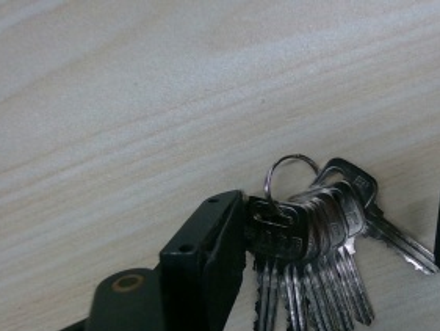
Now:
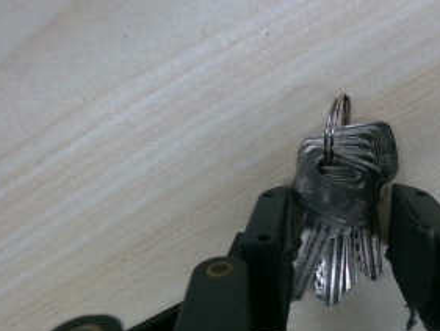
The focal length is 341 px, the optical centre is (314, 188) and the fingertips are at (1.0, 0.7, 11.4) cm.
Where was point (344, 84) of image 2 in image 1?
[327, 153]
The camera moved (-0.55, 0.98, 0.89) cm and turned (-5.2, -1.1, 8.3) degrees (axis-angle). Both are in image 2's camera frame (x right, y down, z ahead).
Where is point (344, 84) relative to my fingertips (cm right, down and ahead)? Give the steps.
Match in image 1: (327, 153)
Lens distortion: small
With the camera's turn undone = (327, 153) rotated by (5.2, 1.1, -8.3) degrees = (326, 119)
Parallax in y = 119 − 84 = 35 px
Pixels from centre = 119 − 188 = -69 px
Depth = (focal length × move down − pixels from centre × move ahead) ÷ parallax = (341 × 0.98 − (-69) × 0.89) ÷ 35 = (334.18 − (-61.41)) ÷ 35 = 395.59 ÷ 35 = 11.3 cm
Right of the camera = (x − centre x) × depth ÷ focal length = (344 − 314) × 11.3 ÷ 341 = 1.0 cm
Down from the camera = (y − centre y) × depth ÷ focal length = (84 − 188) × 11.3 ÷ 341 = -3.4 cm
From the fingertips = (right, down, depth) − fingertips = (1.0, -3.4, 11.3) − (1.0, 0.7, 11.4) = (0.0, -4.1, -0.1) cm
Between the fingers? no
